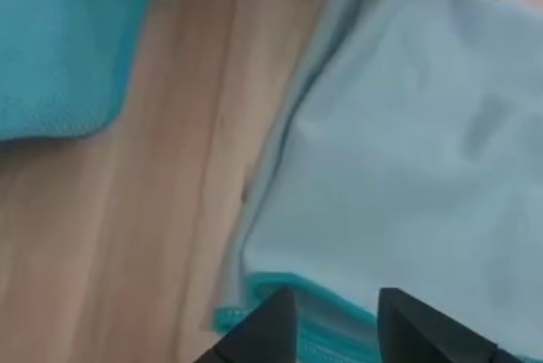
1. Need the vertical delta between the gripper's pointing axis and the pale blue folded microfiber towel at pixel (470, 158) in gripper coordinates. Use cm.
0.4 cm up
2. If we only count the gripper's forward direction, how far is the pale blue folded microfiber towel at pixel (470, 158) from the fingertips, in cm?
~12.5 cm
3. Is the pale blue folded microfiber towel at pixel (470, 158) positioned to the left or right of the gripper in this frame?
right
